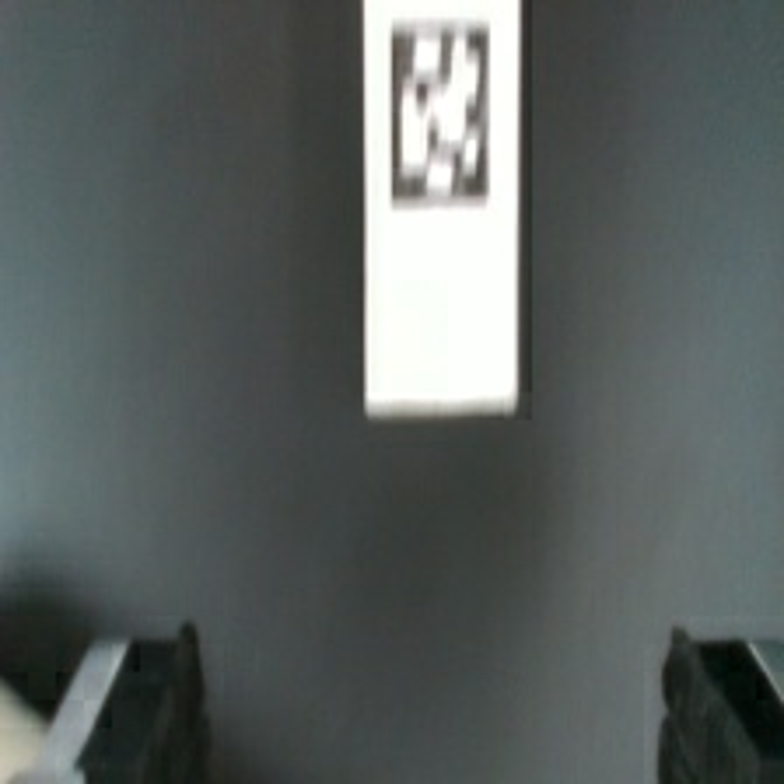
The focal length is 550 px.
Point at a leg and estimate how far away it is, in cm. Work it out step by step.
Location: (446, 299)
Endpoints: (365, 210), (519, 210)
Size in the image = 519 - 365 = 154 px
Actual size: about 3.0 cm
Distance from the camera = focal length * actual size / size in the image = 550 * 3.0 / 154 = 10.7 cm
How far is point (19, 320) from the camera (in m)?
0.14
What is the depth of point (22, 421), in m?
0.14
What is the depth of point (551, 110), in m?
0.14
